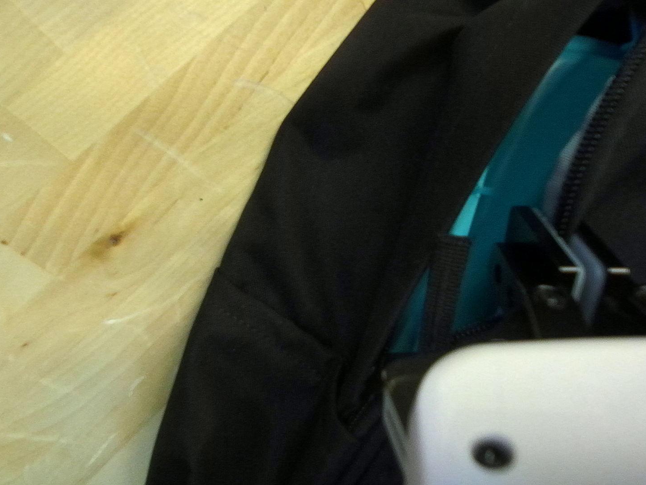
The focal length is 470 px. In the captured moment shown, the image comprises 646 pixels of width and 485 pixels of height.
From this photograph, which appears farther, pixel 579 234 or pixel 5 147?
pixel 5 147

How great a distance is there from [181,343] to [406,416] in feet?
0.58

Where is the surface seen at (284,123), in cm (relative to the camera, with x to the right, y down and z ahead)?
(-1.8, -5.6, 22.2)

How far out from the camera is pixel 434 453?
6.6 centimetres

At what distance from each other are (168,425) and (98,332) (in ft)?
0.20

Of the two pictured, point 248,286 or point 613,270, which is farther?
point 248,286

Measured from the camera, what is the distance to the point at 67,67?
17.9cm

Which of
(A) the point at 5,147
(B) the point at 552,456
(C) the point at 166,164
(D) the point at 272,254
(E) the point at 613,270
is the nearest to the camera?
(B) the point at 552,456

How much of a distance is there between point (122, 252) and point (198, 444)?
102 millimetres

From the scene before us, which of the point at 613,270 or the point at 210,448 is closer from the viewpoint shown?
the point at 613,270

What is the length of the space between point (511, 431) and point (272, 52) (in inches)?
7.39

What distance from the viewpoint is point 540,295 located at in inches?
4.36

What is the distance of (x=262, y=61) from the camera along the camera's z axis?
0.21 metres

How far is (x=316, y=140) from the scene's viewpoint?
0.730 feet

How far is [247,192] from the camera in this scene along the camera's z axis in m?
0.23

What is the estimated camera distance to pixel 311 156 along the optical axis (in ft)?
0.74

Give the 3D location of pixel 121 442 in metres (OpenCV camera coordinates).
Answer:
(-0.100, 0.100, 0.246)

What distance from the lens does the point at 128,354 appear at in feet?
0.76

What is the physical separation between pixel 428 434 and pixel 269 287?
173 millimetres

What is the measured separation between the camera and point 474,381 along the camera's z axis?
0.240ft

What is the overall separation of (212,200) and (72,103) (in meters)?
0.07

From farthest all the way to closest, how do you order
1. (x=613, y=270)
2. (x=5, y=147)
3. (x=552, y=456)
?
(x=5, y=147)
(x=613, y=270)
(x=552, y=456)

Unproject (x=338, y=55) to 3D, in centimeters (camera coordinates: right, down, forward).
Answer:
(0.7, -8.7, 21.8)
